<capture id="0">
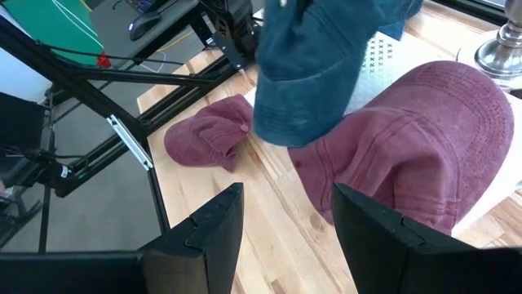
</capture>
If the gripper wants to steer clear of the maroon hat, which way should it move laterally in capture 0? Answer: Left
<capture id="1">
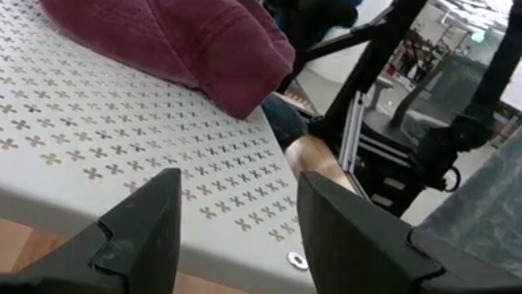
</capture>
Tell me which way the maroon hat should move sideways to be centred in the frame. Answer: Right
